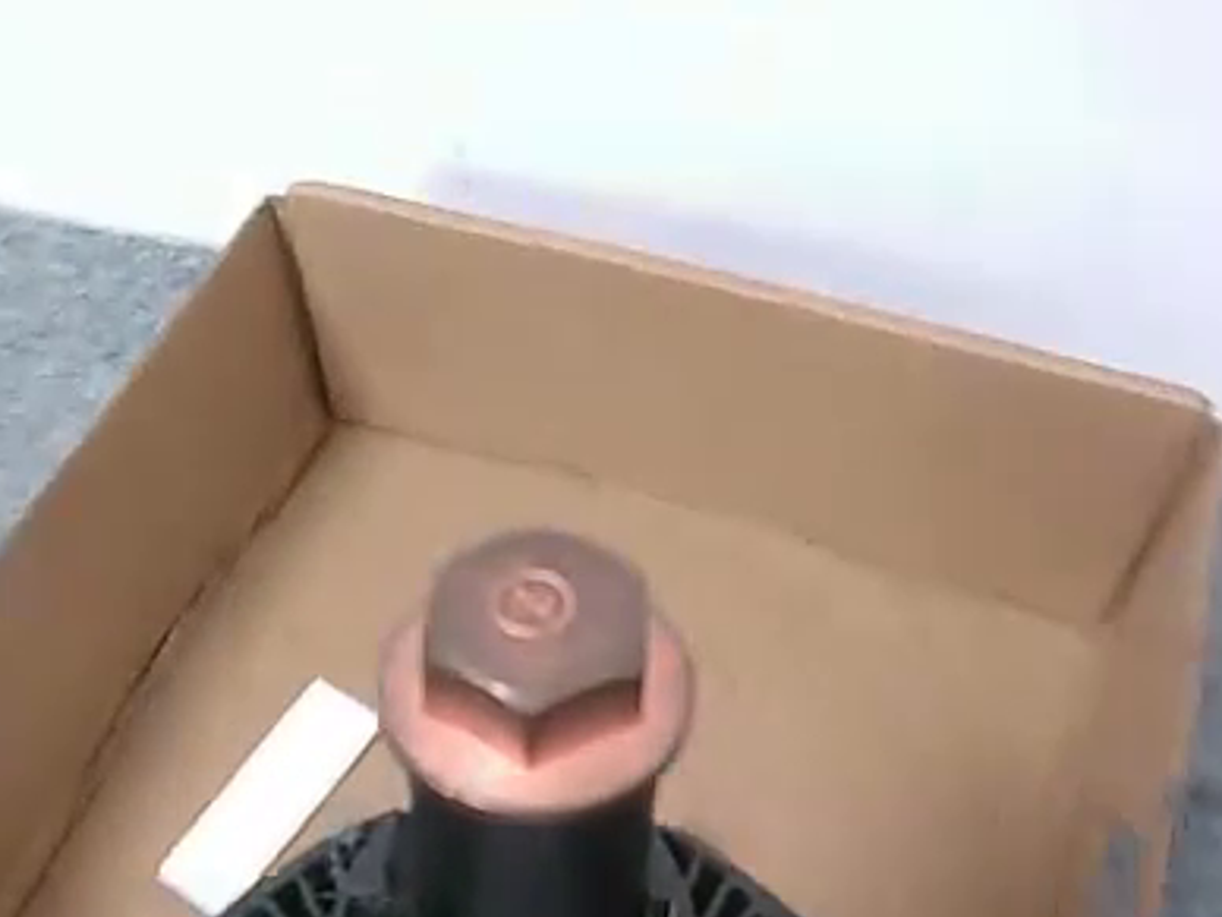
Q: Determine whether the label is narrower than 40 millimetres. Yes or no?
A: Yes.
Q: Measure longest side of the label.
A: About 51 millimetres, I think.
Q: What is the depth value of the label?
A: It's about 282 millimetres away.
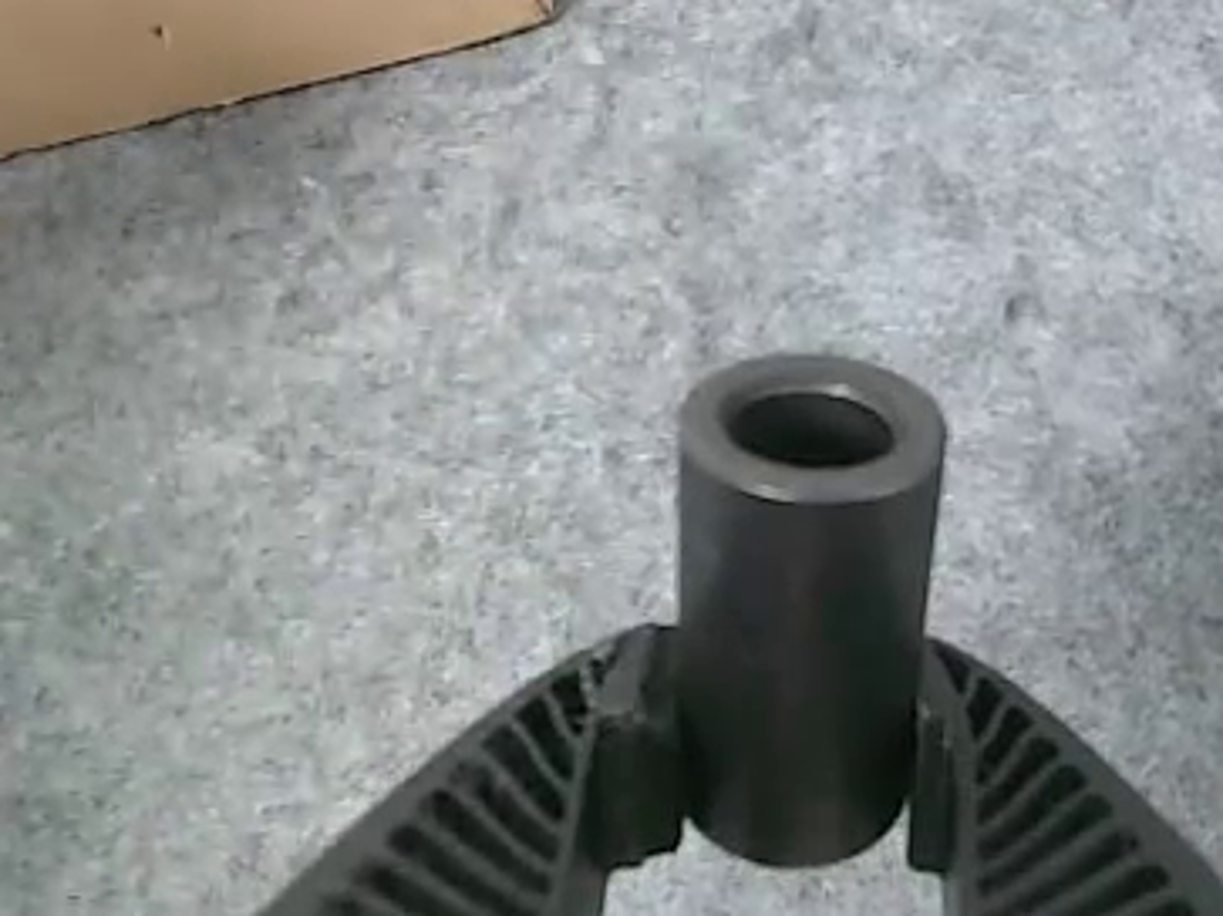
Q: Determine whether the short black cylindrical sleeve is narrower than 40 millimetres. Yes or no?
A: Yes.
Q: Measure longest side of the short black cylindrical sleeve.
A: About 42 millimetres, I think.
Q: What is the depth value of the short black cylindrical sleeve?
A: It's about 111 millimetres away.
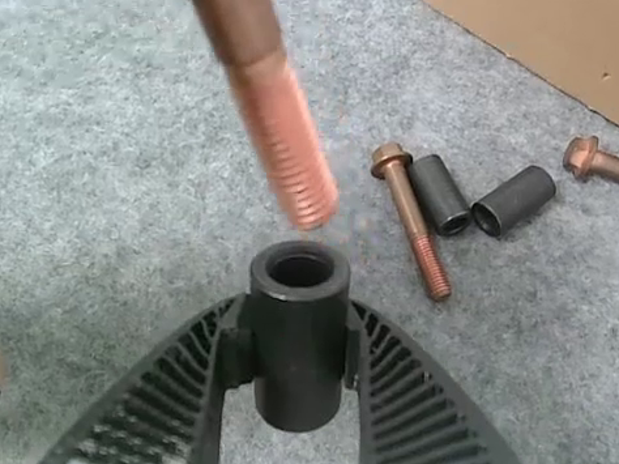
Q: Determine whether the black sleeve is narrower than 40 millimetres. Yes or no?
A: Yes.
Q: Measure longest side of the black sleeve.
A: About 41 millimetres, I think.
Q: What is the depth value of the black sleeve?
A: It's about 113 millimetres away.
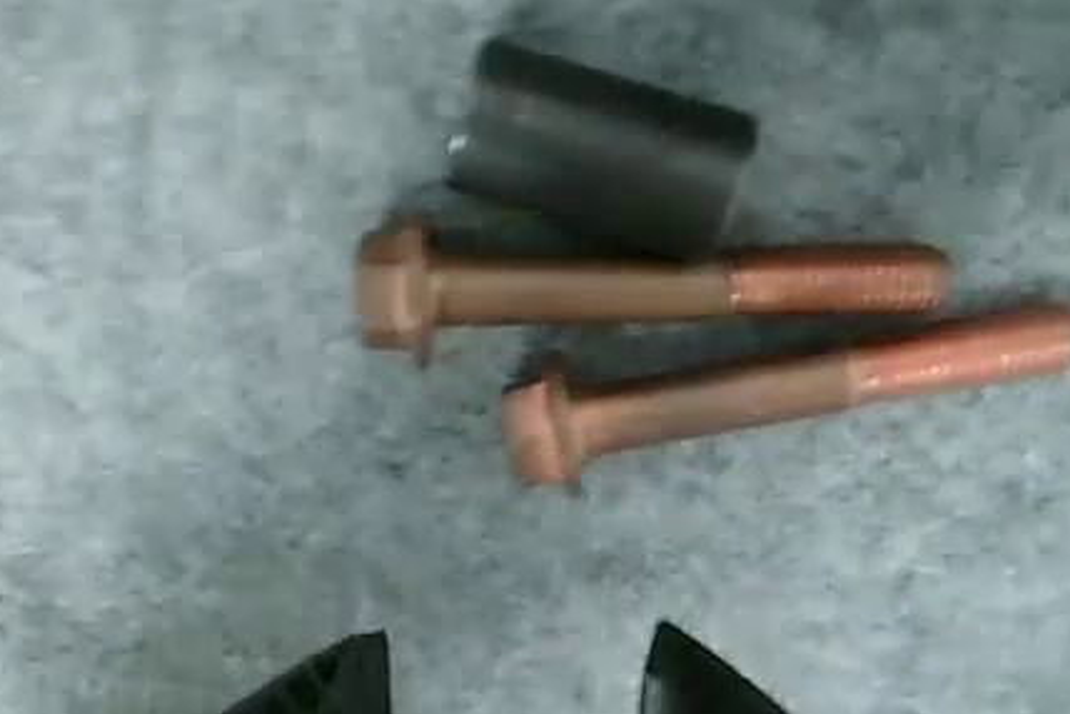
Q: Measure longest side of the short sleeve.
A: About 30 millimetres, I think.
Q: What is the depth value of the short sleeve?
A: It's about 121 millimetres away.
